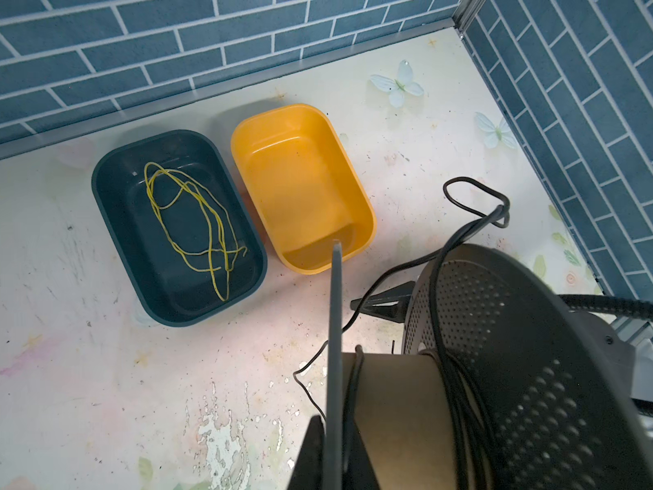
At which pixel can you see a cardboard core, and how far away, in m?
[407,408], 0.107 m

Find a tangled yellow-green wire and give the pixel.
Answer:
[210,231]

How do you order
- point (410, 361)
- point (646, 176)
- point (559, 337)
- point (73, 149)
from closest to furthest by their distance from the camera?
point (559, 337)
point (410, 361)
point (73, 149)
point (646, 176)

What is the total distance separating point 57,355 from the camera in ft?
1.193

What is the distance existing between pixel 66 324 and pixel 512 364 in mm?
513

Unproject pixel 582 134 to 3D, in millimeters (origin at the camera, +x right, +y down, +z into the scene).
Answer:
(525, -208, 575)

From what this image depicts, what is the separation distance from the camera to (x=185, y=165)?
45.1cm

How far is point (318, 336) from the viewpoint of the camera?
43.6 centimetres

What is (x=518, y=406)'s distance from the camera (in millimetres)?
86

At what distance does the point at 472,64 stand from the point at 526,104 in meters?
0.151

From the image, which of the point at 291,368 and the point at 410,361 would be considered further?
the point at 291,368

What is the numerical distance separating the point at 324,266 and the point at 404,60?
47.8 centimetres

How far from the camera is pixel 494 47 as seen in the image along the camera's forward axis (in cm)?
67.3

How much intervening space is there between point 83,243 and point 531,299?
526mm

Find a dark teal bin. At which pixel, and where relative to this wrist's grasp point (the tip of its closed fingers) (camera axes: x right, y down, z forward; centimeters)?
(202, 316), offset (-16.0, 2.9, 26.1)

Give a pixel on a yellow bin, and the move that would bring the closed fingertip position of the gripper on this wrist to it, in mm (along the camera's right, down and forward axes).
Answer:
[296, 178], offset (-53, -163, 401)

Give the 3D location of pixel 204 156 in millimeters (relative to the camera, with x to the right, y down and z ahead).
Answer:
(-191, -126, 442)

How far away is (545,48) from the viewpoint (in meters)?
0.587

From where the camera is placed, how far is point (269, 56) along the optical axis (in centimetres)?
54.2

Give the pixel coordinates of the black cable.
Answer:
[457,381]

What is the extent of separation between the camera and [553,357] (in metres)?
0.075

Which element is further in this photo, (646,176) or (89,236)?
(646,176)
